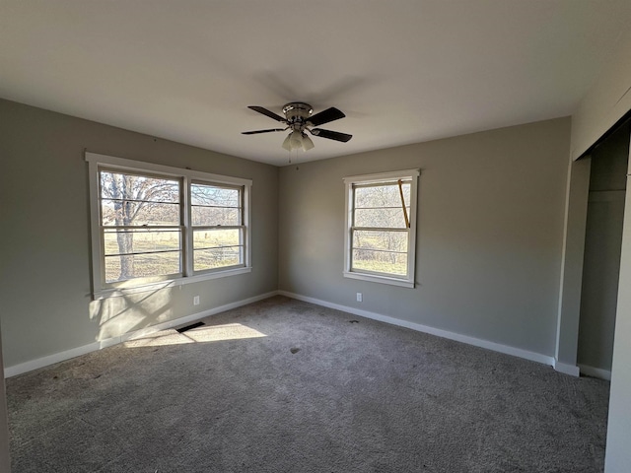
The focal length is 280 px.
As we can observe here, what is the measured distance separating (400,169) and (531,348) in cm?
253

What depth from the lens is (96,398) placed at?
2.25 m

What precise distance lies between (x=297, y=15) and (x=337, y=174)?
9.74ft

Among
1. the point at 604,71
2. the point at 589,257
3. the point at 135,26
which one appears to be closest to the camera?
the point at 135,26

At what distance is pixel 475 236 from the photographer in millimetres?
3236

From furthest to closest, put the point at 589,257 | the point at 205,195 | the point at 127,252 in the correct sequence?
the point at 205,195
the point at 127,252
the point at 589,257

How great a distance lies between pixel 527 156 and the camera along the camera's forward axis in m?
2.89

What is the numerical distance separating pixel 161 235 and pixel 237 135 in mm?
1633

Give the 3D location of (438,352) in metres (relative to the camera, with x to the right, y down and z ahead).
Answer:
(1.38, 1.30, 3.09)

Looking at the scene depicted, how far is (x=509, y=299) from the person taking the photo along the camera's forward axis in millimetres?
3059

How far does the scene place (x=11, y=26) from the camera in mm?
1538

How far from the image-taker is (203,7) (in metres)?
1.41

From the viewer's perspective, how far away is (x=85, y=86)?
2.21 m

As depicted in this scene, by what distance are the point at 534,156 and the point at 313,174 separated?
296cm

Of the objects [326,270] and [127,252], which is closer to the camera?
[127,252]

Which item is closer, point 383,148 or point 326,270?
point 383,148

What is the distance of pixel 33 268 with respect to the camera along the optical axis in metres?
2.63

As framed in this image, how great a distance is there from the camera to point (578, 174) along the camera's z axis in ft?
8.45

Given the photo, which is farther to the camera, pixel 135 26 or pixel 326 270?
pixel 326 270

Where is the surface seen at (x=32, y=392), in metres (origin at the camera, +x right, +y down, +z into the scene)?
(-2.36, 1.30, 2.30)

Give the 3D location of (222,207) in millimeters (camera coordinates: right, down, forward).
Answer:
(-1473, -460, 4359)

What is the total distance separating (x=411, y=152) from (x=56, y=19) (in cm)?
345

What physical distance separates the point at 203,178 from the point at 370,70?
286cm
